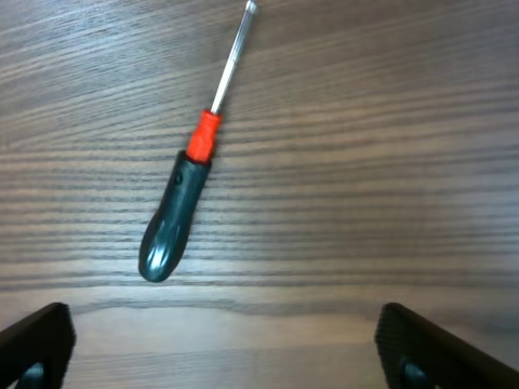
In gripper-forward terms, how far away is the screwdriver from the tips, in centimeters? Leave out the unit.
8.1
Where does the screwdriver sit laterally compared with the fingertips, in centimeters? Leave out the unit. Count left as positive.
3.2
